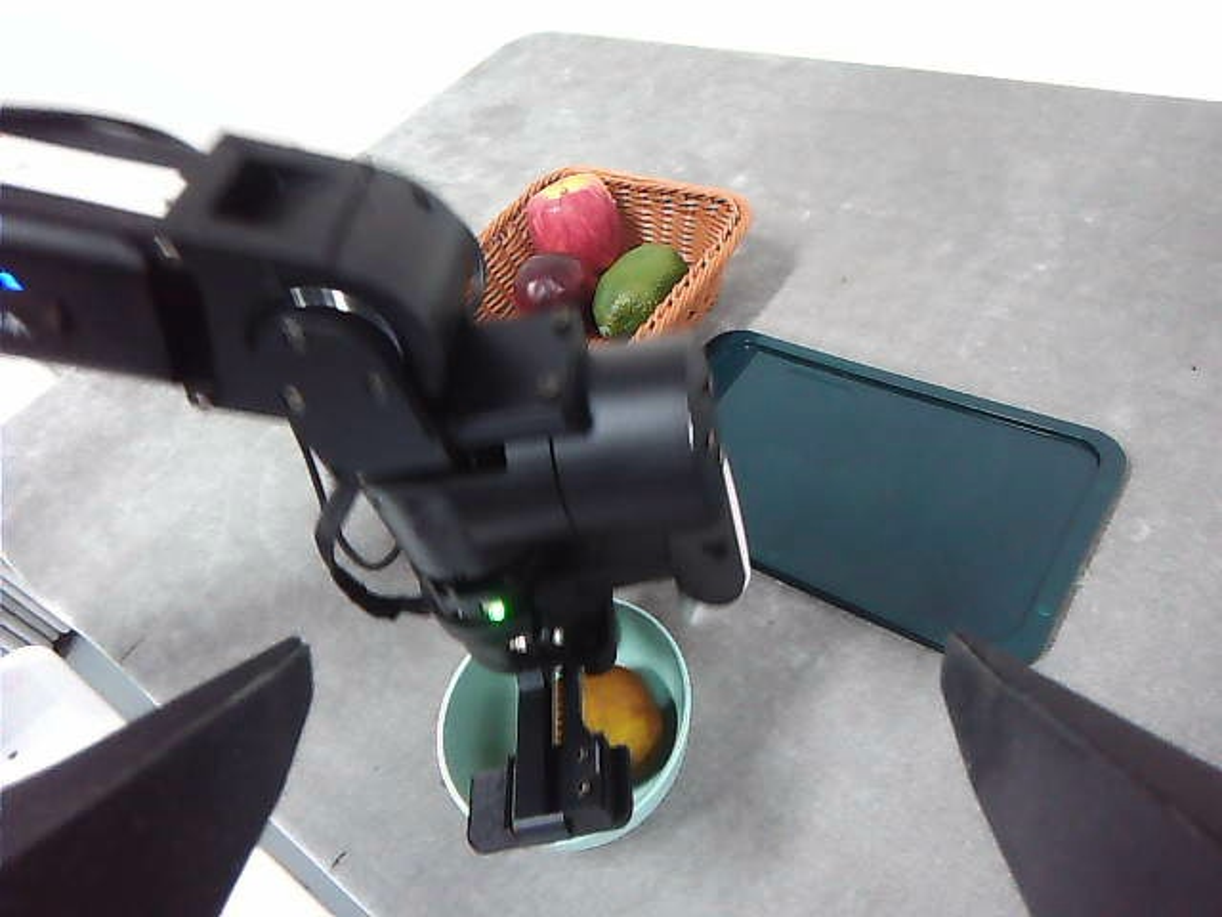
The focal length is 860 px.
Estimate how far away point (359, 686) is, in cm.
48.8
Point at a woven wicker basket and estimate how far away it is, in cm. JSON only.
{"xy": [697, 220], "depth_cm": 62.1}
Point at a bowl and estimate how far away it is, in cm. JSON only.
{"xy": [478, 721], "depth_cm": 41.5}
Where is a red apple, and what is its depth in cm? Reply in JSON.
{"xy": [569, 214], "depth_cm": 61.8}
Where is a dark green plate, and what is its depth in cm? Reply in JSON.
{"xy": [936, 511], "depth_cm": 47.6}
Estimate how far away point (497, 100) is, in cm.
91.7
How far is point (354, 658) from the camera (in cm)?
50.2
